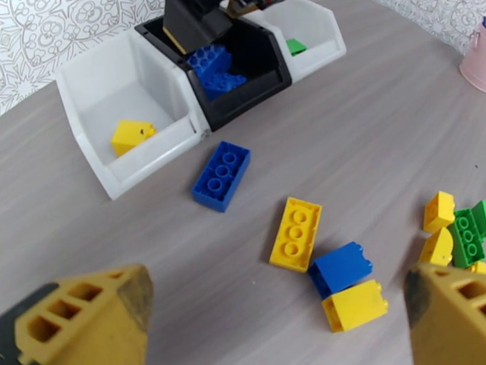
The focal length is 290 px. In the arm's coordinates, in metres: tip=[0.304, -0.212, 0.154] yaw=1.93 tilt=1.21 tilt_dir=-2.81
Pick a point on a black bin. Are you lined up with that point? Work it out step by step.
Black bin: pixel (258, 89)
Where the gripper would land, going straight down: (257, 328)
Gap right in the picture ≈ -0.005 m
Gap up in the picture ≈ 0.236 m
Picture right, in the arm's axes = (cos(yaw), sin(yaw)) = (cos(1.93), sin(1.93)) = (-0.352, 0.936)
Picture up, in the arm's axes = (-sin(yaw), cos(yaw)) = (-0.936, -0.352)
Move = gap right × picture right + gap up × picture up = -0.005 × (-0.352, 0.936) + 0.236 × (-0.936, -0.352) = (-0.219, -0.088) m
Target = tip + move = (0.304, -0.212) + (-0.219, -0.088) = (0.085, -0.300) m
Distance to move = √((-0.219)² + (-0.088)²) = 0.236 m
Lined up (within 0.02 m)? 0.236 ≥ 0.02, so no
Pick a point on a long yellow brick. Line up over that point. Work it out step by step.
Long yellow brick: pixel (297, 233)
Where the gripper would land, going straight down: (257, 328)
Gap right in the picture ≈ 0.033 m
Gap up in the picture ≈ 0.084 m
Picture right, in the arm's axes = (cos(yaw), sin(yaw)) = (cos(1.93), sin(1.93)) = (-0.352, 0.936)
Picture up, in the arm's axes = (-sin(yaw), cos(yaw)) = (-0.936, -0.352)
Move = gap right × picture right + gap up × picture up = 0.033 × (-0.352, 0.936) + 0.084 × (-0.936, -0.352) = (-0.090, 0.001) m
Target = tip + move = (0.304, -0.212) + (-0.090, 0.001) = (0.214, -0.211) m
Distance to move = √((-0.090)² + 0.001²) = 0.090 m
Lined up before moving (within 0.02 m)? 0.090 ≥ 0.02, so no
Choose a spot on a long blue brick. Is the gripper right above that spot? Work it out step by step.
Long blue brick: pixel (220, 175)
Where the gripper would land, going straight down: (257, 328)
Gap right in the picture ≈ -0.038 m
Gap up in the picture ≈ 0.138 m
Picture right, in the arm's axes = (cos(yaw), sin(yaw)) = (cos(1.93), sin(1.93)) = (-0.352, 0.936)
Picture up, in the arm's axes = (-sin(yaw), cos(yaw)) = (-0.936, -0.352)
Move = gap right × picture right + gap up × picture up = -0.038 × (-0.352, 0.936) + 0.138 × (-0.936, -0.352) = (-0.116, -0.084) m
Target = tip + move = (0.304, -0.212) + (-0.116, -0.084) = (0.188, -0.296) m
Distance to move = √((-0.116)² + (-0.084)²) = 0.143 m
Lined up (within 0.02 m)? 0.143 ≥ 0.02, so no
